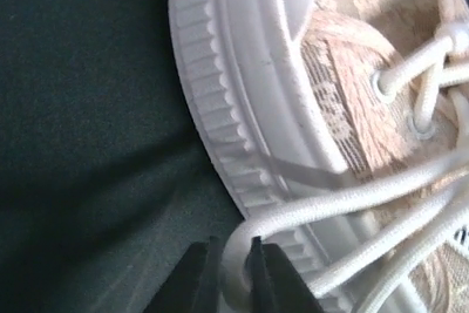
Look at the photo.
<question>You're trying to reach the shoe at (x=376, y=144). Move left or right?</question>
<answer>Relative to my fingers, the shoe at (x=376, y=144) is on my right.</answer>
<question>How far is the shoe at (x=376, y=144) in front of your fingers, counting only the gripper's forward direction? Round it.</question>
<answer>The forward offset of the shoe at (x=376, y=144) from the gripper's fingertips along the gripper's pointing direction is 3 cm.</answer>
